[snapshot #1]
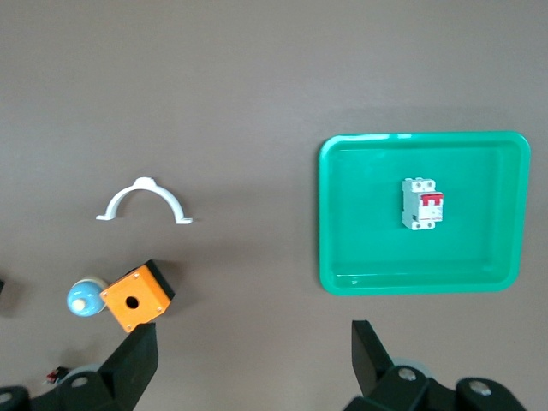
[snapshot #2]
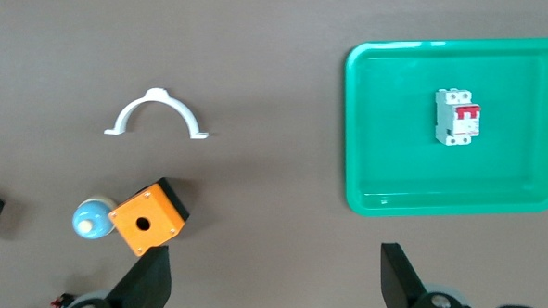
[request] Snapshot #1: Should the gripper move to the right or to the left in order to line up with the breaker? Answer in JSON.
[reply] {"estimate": "right"}
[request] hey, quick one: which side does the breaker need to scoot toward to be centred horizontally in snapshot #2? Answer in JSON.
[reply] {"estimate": "left"}
